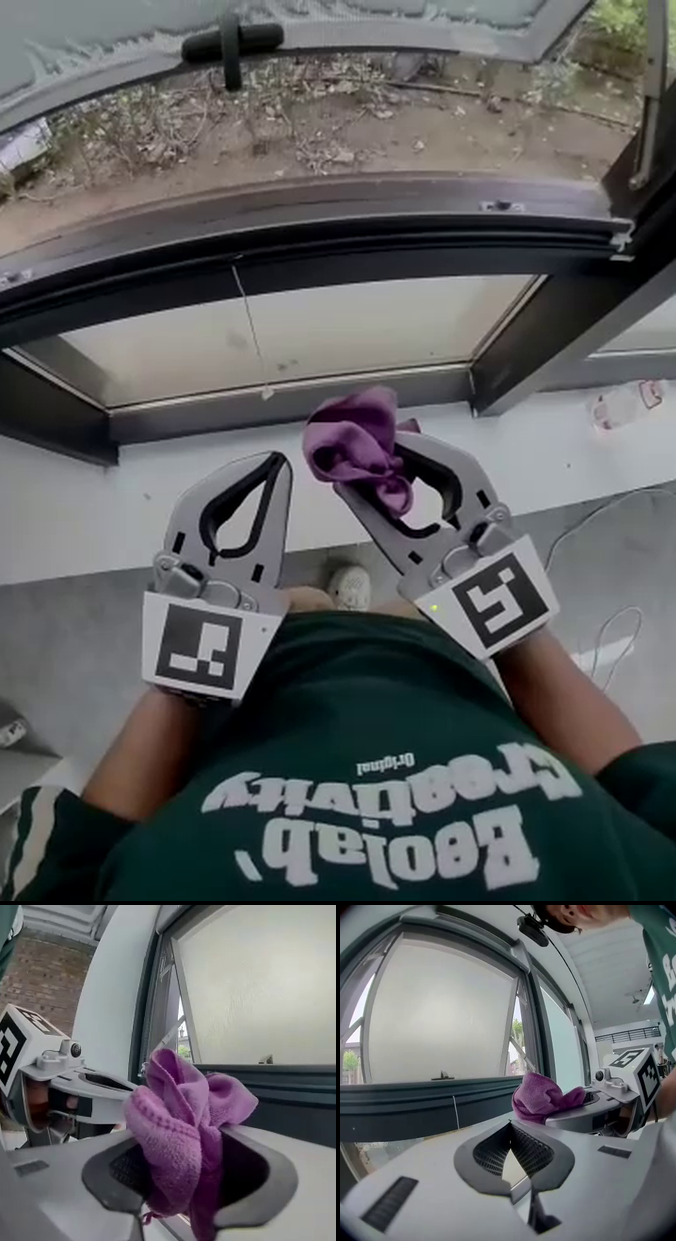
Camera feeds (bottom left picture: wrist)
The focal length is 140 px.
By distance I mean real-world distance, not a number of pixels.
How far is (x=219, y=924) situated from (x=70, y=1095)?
0.782 metres

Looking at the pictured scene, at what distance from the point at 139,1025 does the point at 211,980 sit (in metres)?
0.381

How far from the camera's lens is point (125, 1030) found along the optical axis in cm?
62.5

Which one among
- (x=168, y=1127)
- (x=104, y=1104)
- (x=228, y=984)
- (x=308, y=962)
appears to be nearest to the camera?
(x=168, y=1127)

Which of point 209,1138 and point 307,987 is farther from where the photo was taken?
point 307,987

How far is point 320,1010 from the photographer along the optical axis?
0.230 metres

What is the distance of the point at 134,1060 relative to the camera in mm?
624

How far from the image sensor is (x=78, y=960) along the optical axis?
1.299 m

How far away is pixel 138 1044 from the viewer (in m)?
0.630

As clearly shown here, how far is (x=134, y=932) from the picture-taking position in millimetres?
562

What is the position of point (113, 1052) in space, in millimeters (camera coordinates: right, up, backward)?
(-238, 85, -608)

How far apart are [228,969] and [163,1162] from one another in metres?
0.623

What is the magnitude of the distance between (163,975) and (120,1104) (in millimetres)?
730

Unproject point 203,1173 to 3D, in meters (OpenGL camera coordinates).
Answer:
(0.020, -0.064, -0.080)

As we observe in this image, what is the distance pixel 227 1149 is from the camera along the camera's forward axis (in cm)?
7.8

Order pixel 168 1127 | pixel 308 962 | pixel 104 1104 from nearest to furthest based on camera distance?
pixel 168 1127 → pixel 104 1104 → pixel 308 962

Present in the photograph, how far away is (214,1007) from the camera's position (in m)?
0.530

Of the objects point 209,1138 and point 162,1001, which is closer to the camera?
point 209,1138

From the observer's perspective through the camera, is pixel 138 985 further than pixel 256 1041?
Yes

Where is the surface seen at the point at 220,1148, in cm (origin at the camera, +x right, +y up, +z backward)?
(3.1, -4.8, -8.1)

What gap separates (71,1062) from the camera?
0.530 ft

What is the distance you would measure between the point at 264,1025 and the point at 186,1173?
0.482m

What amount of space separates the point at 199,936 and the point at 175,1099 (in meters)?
0.803
